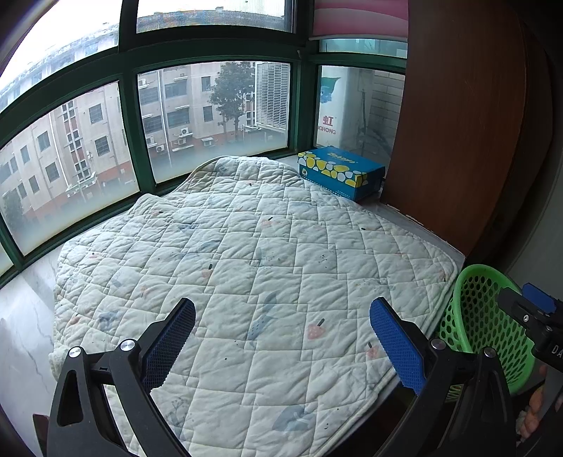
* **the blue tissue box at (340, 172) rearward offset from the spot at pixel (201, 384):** 12 inches
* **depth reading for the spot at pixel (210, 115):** 24 inches
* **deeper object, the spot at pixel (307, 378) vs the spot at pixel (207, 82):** The spot at pixel (207, 82)
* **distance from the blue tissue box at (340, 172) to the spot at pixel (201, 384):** 22 inches
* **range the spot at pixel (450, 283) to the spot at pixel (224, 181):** 26 inches
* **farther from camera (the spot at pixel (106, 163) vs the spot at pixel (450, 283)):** The spot at pixel (106, 163)
